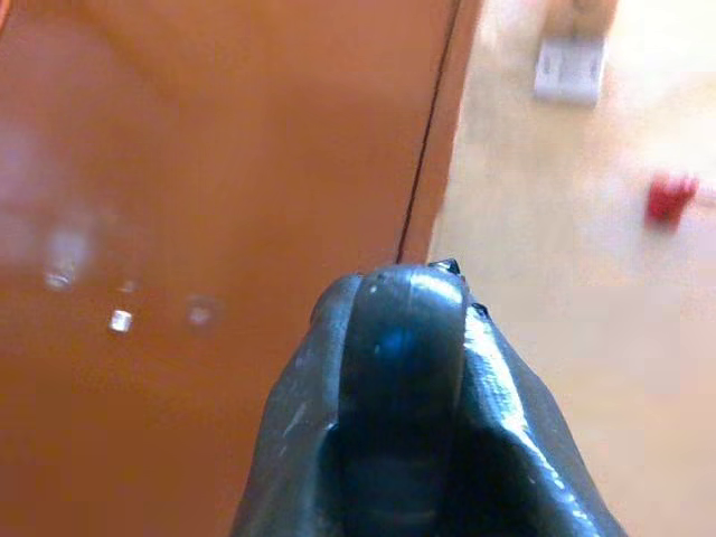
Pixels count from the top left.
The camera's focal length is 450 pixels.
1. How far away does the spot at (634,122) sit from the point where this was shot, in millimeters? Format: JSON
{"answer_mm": 612}
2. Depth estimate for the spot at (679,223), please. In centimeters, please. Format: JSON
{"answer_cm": 57.4}
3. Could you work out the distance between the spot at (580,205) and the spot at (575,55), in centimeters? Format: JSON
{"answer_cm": 22.4}
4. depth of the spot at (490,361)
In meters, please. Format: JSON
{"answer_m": 0.065}
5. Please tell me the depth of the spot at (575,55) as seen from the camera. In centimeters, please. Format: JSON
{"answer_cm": 64.8}
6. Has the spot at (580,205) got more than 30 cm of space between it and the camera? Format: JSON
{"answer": true}
